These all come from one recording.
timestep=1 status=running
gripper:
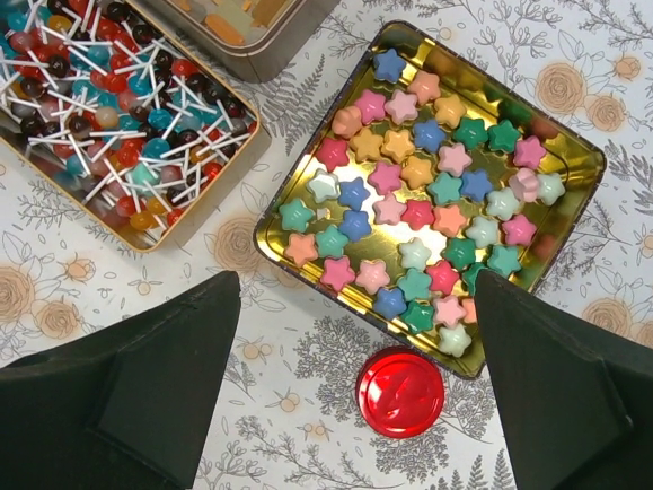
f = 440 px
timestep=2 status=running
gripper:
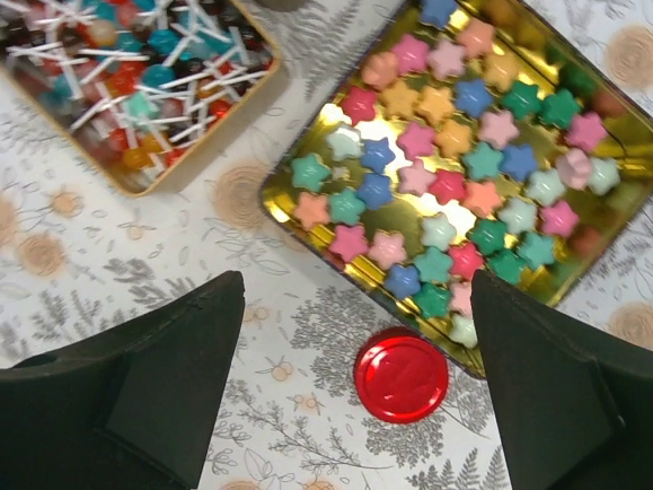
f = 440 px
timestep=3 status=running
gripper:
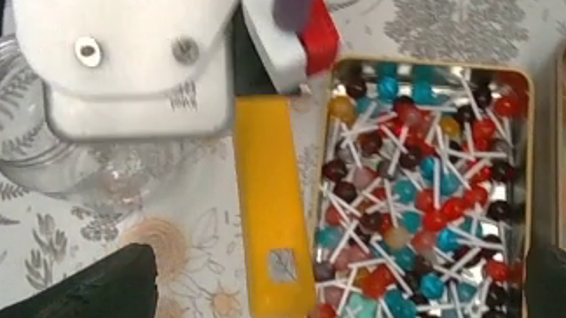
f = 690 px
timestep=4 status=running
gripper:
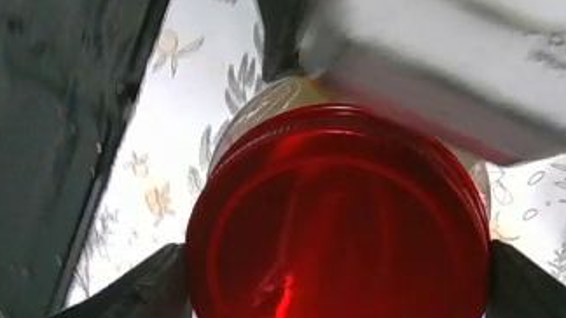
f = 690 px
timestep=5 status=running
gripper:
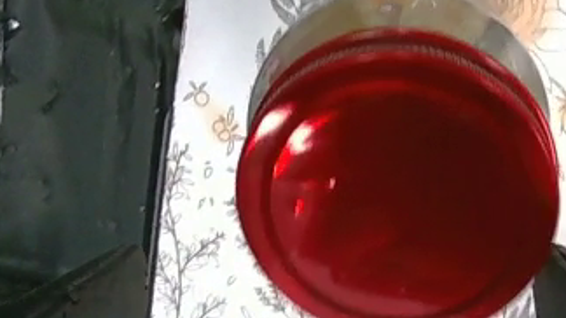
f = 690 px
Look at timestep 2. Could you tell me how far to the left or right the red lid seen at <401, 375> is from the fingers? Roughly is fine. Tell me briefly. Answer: Probably 27 millimetres right.
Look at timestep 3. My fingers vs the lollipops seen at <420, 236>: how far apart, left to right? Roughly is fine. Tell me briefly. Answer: Estimate: 43 millimetres right.
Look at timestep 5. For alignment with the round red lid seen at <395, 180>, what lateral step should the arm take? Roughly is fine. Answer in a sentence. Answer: It's 10 millimetres right.
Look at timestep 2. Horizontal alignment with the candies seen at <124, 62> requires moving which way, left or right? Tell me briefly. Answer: My answer: left.
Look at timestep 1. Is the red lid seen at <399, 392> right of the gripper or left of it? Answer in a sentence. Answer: The answer is right.
